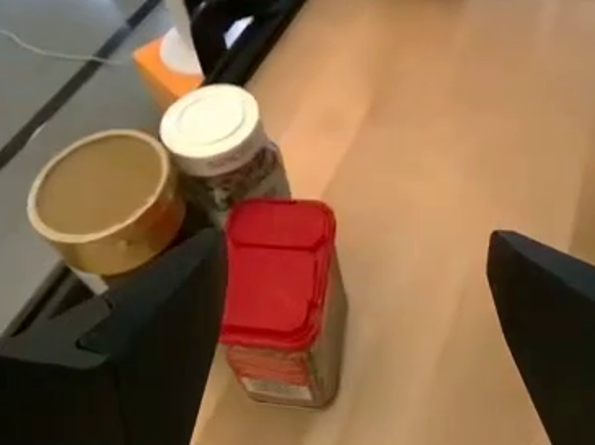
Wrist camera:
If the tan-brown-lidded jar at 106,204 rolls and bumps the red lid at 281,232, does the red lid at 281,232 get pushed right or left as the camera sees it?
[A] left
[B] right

[B] right

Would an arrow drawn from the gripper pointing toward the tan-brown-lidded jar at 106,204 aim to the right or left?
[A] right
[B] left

[B] left

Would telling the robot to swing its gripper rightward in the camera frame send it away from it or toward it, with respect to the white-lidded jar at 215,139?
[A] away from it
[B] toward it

[A] away from it

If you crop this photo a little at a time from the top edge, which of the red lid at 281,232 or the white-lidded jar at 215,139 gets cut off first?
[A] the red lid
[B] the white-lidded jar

[B] the white-lidded jar

